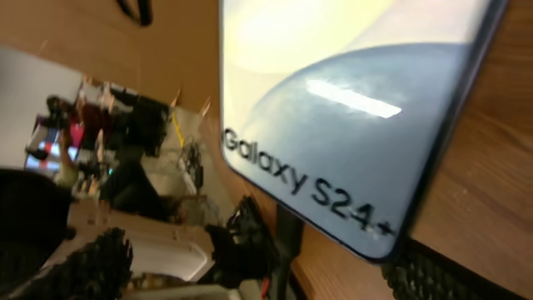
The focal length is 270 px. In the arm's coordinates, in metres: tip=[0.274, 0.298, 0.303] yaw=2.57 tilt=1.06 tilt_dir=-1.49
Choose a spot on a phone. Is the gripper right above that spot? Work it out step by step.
Phone: at (348, 71)
Spot straight below the gripper: (476, 246)
Gap right in the picture ≈ 0.049 m, after correcting for the viewing angle (in raw pixels, the point is left of the landing spot)
Gap up in the picture ≈ 0.038 m
Picture right, in the arm's axes = (cos(yaw), sin(yaw)) = (cos(2.57), sin(2.57)) = (-0.841, 0.541)
Picture up, in the arm's axes = (-sin(yaw), cos(yaw)) = (-0.541, -0.841)
Move = gap right * picture right + gap up * picture up = 0.049 * (-0.841, 0.541) + 0.038 * (-0.541, -0.841) = (-0.062, -0.005) m
Goal = tip + move = (0.274, 0.298) + (-0.062, -0.005) = (0.212, 0.293) m
Length of the move = sqrt((-0.062)^2 + (-0.005)^2) = 0.062 m
Lined up (within 0.02 m)? 0.062 >= 0.02, so no
